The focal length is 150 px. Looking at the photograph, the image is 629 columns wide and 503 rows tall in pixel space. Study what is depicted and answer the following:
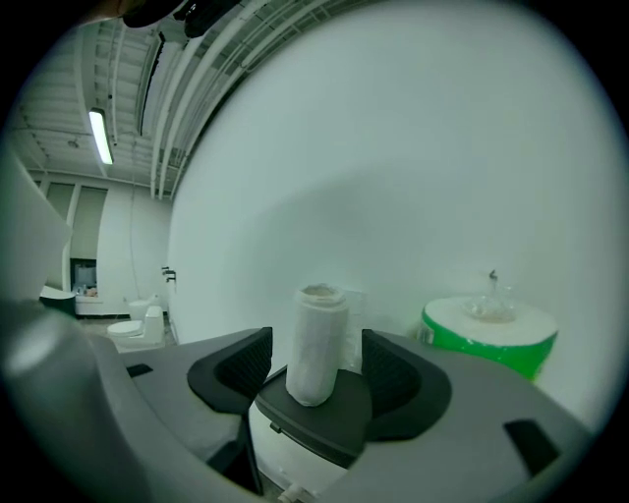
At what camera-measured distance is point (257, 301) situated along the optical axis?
25.3 cm

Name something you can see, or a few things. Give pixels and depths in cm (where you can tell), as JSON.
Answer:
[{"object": "thin roll", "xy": [316, 339], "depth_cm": 9.8}, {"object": "green roll", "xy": [488, 334]}]

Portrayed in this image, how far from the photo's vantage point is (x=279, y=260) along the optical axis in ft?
0.729

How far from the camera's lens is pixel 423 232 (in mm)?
115

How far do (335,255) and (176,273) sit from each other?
150.7 centimetres

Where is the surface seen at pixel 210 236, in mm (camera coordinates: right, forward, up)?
(-340, 428, 54)

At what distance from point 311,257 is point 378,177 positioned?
122 millimetres

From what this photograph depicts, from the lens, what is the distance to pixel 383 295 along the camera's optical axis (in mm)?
133

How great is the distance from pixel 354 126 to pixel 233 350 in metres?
0.247

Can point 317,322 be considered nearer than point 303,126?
Yes

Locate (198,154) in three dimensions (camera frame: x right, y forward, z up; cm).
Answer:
(-99.5, 93.6, 83.9)

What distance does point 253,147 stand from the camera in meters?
0.307

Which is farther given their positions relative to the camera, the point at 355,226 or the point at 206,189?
the point at 206,189

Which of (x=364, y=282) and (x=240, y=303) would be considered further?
(x=240, y=303)

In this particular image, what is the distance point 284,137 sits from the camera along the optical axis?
0.773ft

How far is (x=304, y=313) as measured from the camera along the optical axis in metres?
0.113

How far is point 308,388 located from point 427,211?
197 mm

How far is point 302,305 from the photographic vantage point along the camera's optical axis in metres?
0.112
